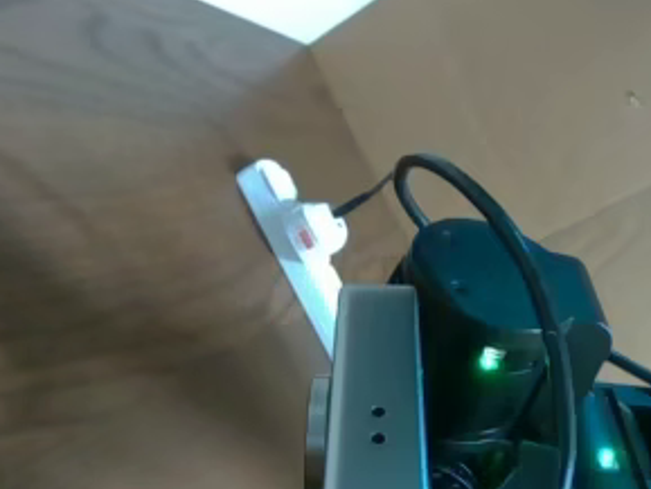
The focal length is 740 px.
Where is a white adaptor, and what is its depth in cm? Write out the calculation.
Pixel: (305, 233)
Edge pixels: (282, 265), (345, 230)
Span in the image = √((345 − 282)² + (265 − 230)²) = 72 px
Real span ≈ 6.7 cm
Distance from the camera = focal length × real span ÷ span in the image = 740 × 6.7 ÷ 72 = 68.9 cm
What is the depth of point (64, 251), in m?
0.429
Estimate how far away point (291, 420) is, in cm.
57.1
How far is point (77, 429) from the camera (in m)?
0.377
